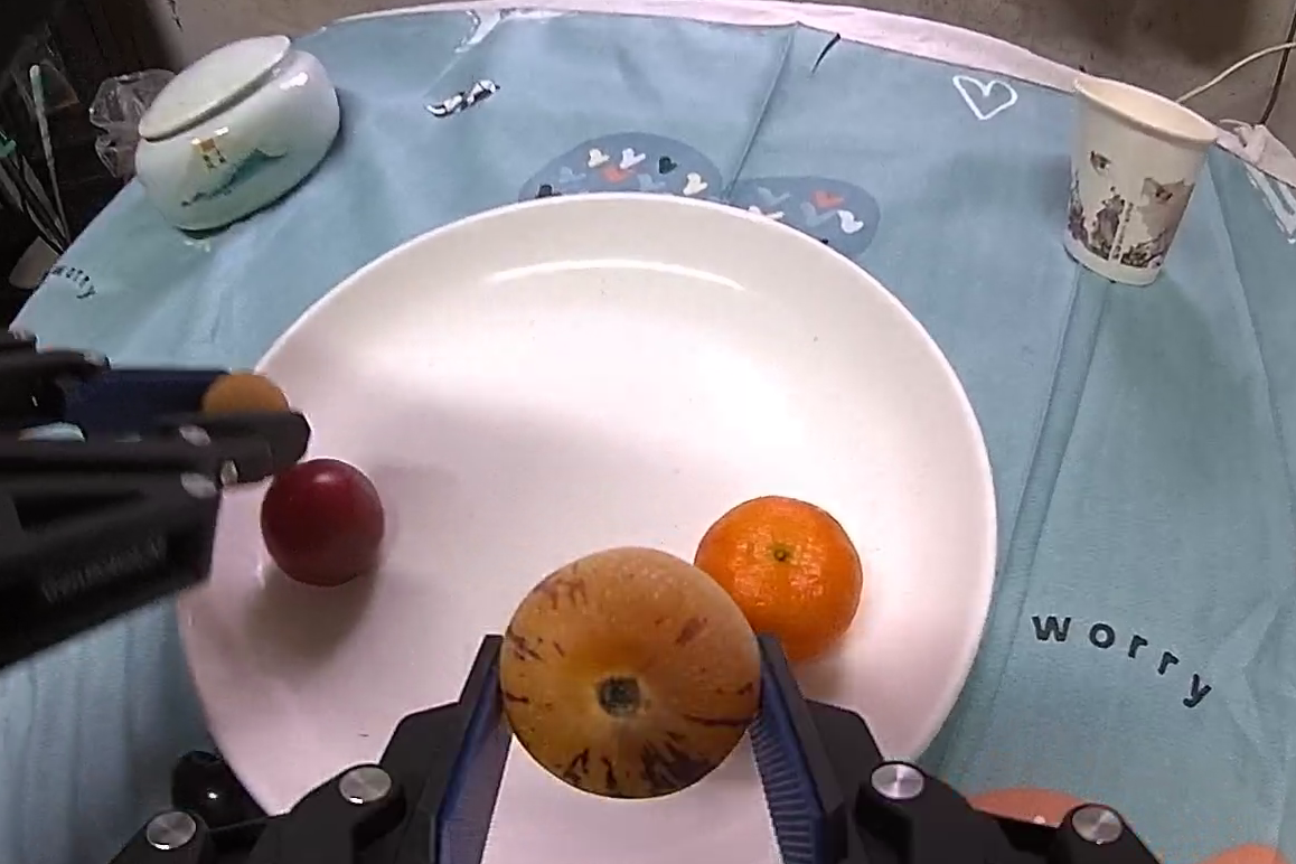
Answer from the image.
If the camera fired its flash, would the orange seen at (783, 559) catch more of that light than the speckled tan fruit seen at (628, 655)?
no
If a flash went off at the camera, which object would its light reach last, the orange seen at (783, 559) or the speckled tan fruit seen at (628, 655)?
the orange
